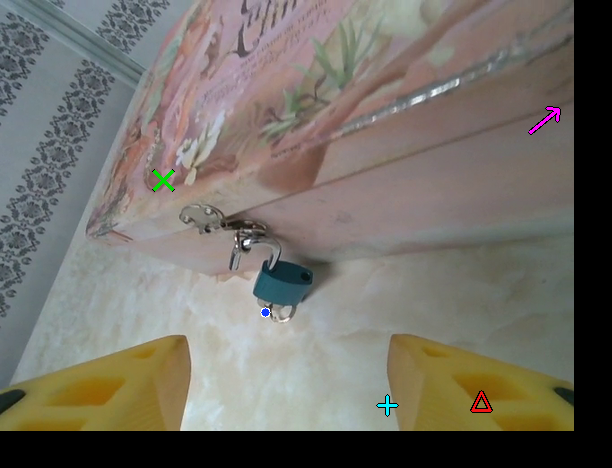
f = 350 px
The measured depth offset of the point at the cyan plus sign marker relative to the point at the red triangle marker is 73 mm.
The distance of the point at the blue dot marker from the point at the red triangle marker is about 149 mm.
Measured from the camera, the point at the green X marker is 153 mm away.
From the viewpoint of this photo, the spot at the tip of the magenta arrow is 66 mm away.
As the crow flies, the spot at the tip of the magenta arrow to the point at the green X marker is 136 mm.
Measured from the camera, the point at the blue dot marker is 200 mm away.
